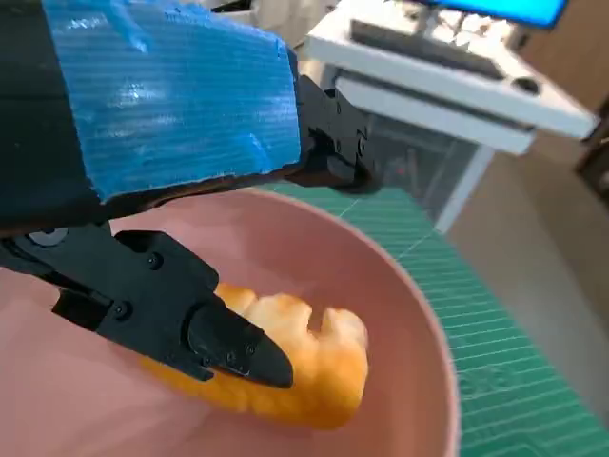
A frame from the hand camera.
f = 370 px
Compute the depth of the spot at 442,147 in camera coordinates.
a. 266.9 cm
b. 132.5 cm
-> b
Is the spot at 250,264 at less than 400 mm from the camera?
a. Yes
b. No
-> a
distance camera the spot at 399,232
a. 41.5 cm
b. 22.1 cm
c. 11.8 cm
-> a
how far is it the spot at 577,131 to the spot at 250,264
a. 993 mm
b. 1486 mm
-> a
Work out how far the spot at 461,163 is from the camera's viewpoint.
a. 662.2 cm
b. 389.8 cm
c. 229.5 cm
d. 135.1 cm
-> d
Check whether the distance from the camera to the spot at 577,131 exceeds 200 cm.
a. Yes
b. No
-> b
